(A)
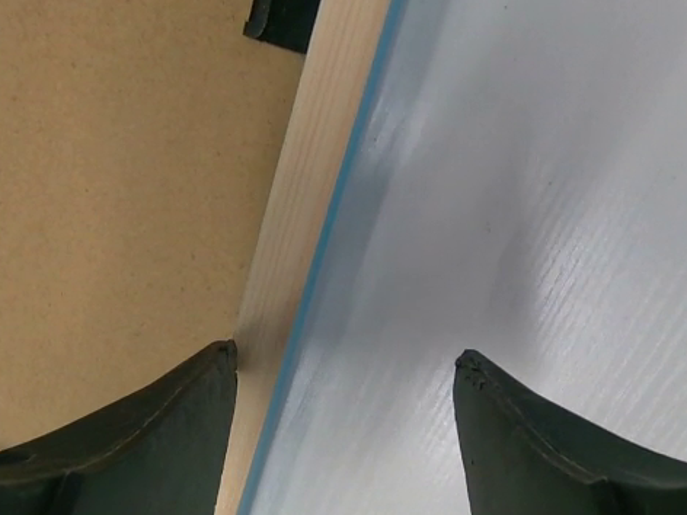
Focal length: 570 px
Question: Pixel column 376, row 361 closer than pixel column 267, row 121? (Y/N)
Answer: N

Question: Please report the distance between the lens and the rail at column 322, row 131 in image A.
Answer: Somewhere near 13.4 centimetres.

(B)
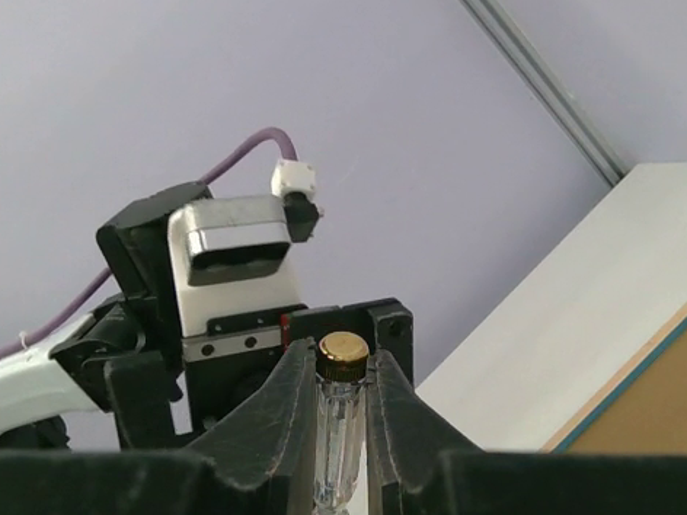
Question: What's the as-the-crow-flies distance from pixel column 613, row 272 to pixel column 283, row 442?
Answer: I get 69.6 centimetres.

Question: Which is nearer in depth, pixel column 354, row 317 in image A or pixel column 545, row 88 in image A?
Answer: Pixel column 545, row 88 in image A is nearer.

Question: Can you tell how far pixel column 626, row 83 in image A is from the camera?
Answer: Its depth is about 14.0 centimetres.

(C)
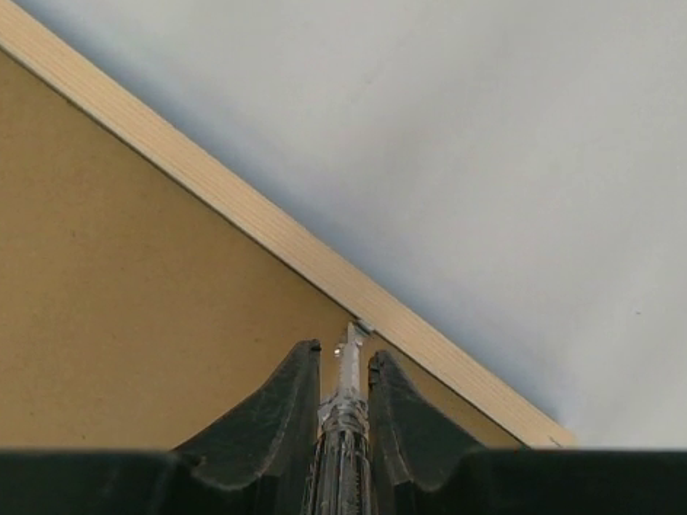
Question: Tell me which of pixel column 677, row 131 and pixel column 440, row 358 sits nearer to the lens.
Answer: The nearer one is pixel column 440, row 358.

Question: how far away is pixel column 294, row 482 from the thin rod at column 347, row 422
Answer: 3.8 centimetres

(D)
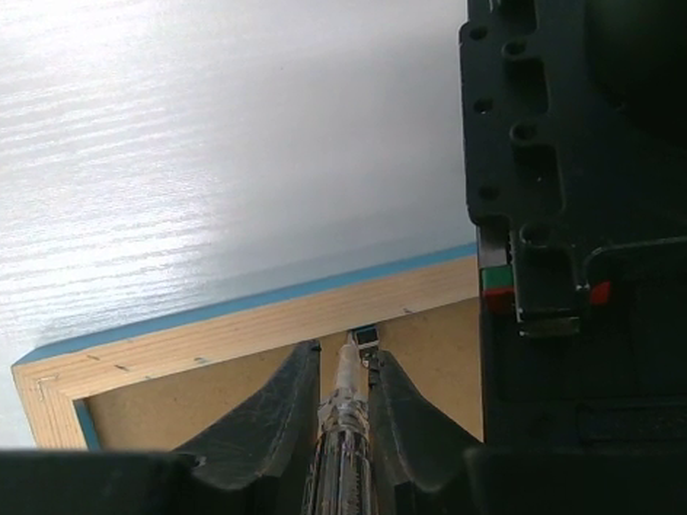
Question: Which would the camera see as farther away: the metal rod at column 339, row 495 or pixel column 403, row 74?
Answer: Pixel column 403, row 74 is more distant.

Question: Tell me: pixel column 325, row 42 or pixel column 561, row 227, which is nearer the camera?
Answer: Should be pixel column 561, row 227.

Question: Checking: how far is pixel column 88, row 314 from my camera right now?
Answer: 18.9 centimetres, roughly.

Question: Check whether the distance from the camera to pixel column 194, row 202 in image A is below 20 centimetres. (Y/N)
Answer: Y

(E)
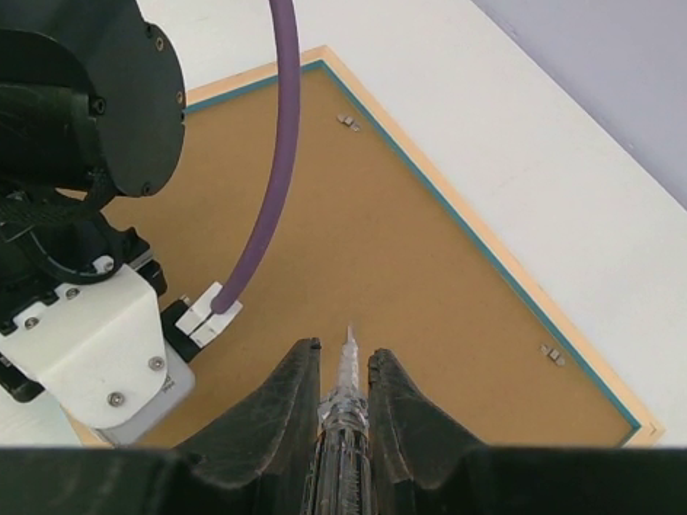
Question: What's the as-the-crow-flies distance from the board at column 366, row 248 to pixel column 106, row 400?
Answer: roughly 26.1 centimetres

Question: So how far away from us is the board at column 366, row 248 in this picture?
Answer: 44.5 centimetres or so.

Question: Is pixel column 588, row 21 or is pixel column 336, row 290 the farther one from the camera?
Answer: Pixel column 588, row 21.

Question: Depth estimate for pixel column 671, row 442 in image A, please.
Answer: It's roughly 16.2 centimetres from the lens.

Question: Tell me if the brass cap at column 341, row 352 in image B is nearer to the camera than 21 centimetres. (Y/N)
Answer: Y

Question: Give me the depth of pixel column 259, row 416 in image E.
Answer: It's about 9.3 centimetres away.

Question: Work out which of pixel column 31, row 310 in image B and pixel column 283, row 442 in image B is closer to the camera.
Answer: Going with pixel column 283, row 442 in image B.

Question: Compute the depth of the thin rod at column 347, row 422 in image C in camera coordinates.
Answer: The thin rod at column 347, row 422 in image C sits about 12.0 centimetres away.

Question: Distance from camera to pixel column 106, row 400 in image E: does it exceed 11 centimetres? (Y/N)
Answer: Y

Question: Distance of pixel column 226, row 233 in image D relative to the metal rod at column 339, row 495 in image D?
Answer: They're about 11.2 centimetres apart.

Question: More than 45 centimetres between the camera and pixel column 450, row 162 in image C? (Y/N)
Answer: N

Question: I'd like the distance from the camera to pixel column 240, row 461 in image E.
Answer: Roughly 7.4 centimetres.

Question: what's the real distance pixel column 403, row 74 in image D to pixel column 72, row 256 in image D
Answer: Straight line: 12.5 centimetres.

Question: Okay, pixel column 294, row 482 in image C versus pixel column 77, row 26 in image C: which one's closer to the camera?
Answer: Going with pixel column 294, row 482 in image C.

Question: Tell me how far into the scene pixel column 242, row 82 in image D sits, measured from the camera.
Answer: The depth is 18.8 centimetres.

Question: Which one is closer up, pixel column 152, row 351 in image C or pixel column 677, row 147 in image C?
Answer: That's pixel column 152, row 351 in image C.

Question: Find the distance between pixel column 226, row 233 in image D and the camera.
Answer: 19.2 centimetres or so.

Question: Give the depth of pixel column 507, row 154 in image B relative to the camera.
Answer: The depth is 88.0 centimetres.

